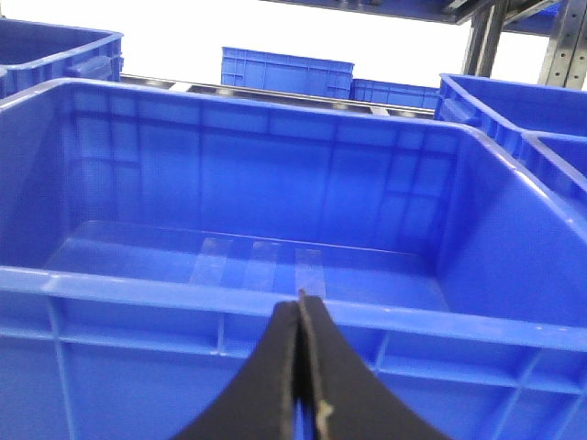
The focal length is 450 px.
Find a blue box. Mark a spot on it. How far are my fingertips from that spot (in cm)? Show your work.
Where the fingertips would meet: at (302, 333), depth ≈ 11.7 cm
Blue box: at (266, 71), depth ≈ 146.1 cm
Forward = object depth - fingertip depth = 146.1 - 11.7 = 134.4 cm
Right of the fingertips ≈ -8.1 cm
Down from the fingertips ≈ -47.9 cm
Distance = sqrt(forward^2 + right^2 + down^2) = sqrt(134.4^2 + (-8.1)^2 + (-47.9)^2) = 142.9 cm
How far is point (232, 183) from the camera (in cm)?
49.5
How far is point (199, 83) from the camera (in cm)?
115.0
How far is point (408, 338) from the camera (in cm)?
19.1
